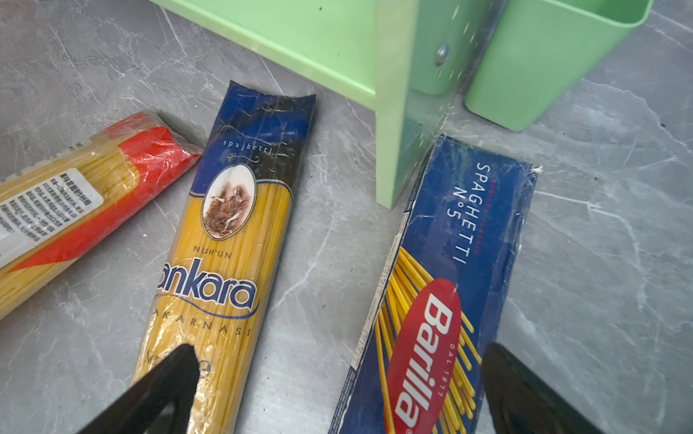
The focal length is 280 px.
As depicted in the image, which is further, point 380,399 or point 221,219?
point 221,219

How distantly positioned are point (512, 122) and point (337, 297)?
18.4cm

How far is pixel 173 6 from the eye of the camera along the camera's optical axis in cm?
13.5

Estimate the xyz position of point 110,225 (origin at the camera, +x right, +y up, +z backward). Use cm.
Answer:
(-18.4, -0.6, -21.7)

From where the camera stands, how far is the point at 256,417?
196mm

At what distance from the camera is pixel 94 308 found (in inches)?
8.88

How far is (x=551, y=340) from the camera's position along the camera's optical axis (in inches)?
7.54

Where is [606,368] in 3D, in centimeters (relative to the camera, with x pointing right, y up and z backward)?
(16.3, -8.8, -18.5)

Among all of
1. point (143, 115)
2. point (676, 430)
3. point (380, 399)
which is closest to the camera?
point (380, 399)

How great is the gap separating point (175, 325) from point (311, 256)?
0.319 feet

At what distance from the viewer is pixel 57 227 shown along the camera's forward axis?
0.20 m

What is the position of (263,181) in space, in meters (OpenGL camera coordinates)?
(-0.063, 0.026, -0.211)

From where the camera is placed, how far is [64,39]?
311 millimetres

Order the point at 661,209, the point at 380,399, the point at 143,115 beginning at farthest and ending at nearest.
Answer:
1. the point at 143,115
2. the point at 661,209
3. the point at 380,399

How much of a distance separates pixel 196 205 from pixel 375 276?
0.462 ft

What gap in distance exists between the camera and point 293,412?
19.5cm

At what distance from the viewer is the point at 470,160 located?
193 millimetres

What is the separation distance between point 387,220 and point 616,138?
7.59 inches

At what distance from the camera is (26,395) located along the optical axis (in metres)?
0.21

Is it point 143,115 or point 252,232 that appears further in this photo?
point 143,115

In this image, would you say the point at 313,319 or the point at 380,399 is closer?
the point at 380,399

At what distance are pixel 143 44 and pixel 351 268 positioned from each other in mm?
324

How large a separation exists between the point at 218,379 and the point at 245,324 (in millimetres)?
32
